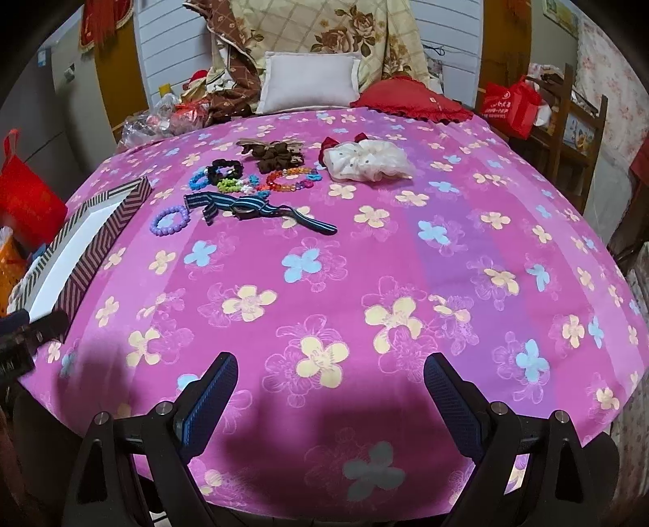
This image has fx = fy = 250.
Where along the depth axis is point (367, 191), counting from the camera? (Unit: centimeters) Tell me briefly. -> The z-distance from the camera to point (367, 191) is 30.4 cm.
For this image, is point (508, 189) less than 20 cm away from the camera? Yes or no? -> no
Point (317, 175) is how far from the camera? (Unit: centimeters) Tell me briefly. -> Looking through the camera, point (317, 175) is about 33.0 cm away.
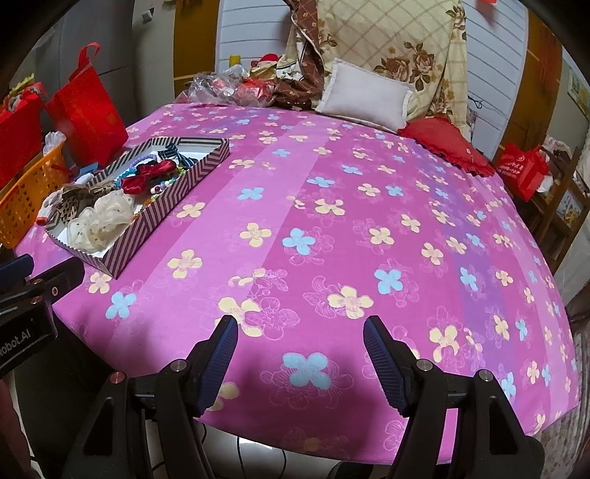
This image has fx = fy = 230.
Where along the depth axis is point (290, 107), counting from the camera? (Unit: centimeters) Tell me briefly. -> The z-distance from the camera to point (290, 107) is 84.9 cm.
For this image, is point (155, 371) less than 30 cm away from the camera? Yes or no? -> yes
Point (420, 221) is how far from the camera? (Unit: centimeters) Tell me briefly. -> Looking through the camera, point (420, 221) is about 33.2 cm away.
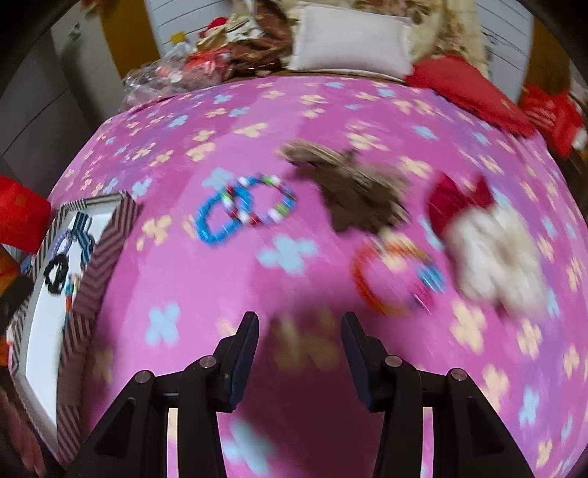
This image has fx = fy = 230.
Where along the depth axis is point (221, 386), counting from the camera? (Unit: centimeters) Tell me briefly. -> The z-distance from the camera to point (221, 386) is 6.7 cm.
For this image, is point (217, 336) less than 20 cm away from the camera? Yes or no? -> yes
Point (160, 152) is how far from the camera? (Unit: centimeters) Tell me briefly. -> Looking through the camera, point (160, 152) is about 29.6 cm away.
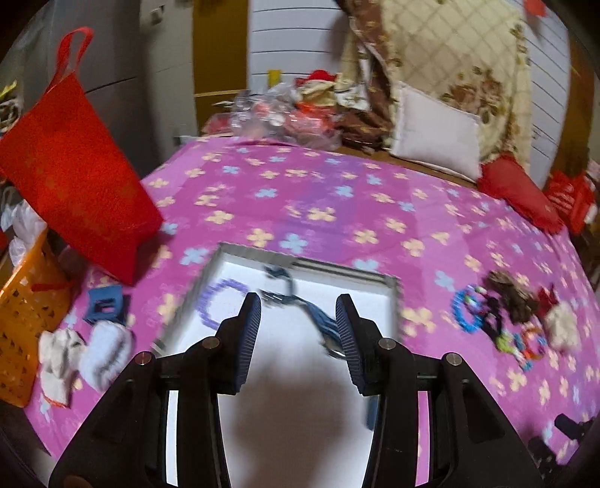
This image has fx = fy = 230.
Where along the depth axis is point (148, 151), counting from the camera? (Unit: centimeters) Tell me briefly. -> The z-distance from the camera to point (148, 151) is 106.0 cm.
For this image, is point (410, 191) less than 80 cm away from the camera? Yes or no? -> yes
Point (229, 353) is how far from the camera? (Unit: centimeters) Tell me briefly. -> Looking through the camera, point (229, 353) is about 7.7 cm away.
